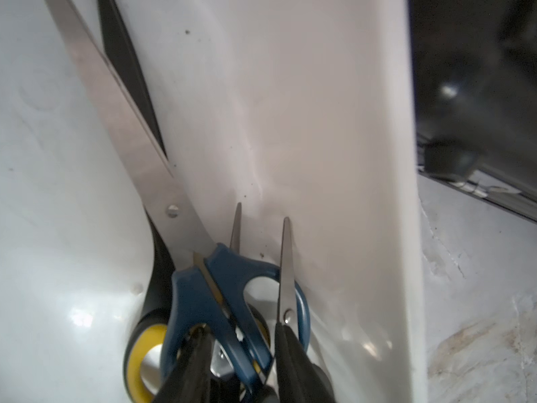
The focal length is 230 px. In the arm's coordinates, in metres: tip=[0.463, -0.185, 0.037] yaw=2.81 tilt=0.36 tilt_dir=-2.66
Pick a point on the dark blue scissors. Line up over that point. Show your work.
Dark blue scissors: at (201, 289)
Spot straight below the gripper: (244, 334)
Error right in the image ≈ -0.018 m
Error up in the image ≈ 0.024 m
Image right, in the arm's axes = (cos(yaw), sin(yaw)) = (cos(2.81), sin(2.81)) = (-0.946, 0.326)
Image up, in the arm's axes = (-sin(yaw), cos(yaw)) = (-0.326, -0.946)
Move = error right · image right + error up · image up = -0.018 · (-0.946, 0.326) + 0.024 · (-0.326, -0.946) = (0.009, -0.029) m
Goal = tip + move = (0.463, -0.185) + (0.009, -0.029) = (0.472, -0.214) m
Distance to move = √(0.009² + (-0.029)²) = 0.030 m
Lined up to begin with (within 0.02 m)? 0.030 ≥ 0.02, so no
